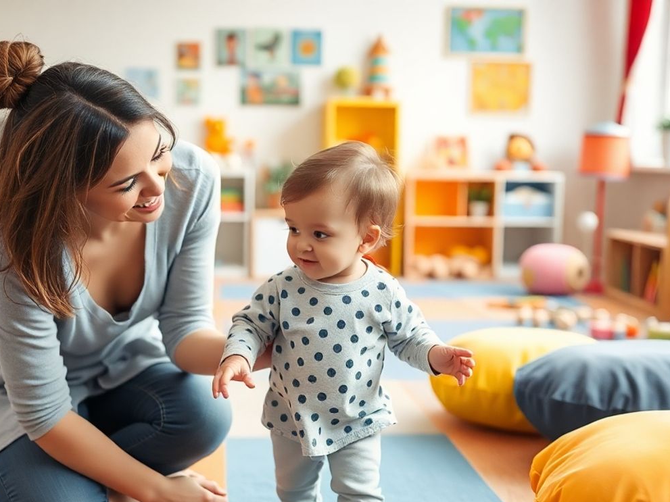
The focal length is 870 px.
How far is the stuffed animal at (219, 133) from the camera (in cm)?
487.5
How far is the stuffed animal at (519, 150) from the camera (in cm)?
496.1
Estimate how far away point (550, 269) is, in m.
4.188
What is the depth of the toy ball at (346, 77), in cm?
485.9
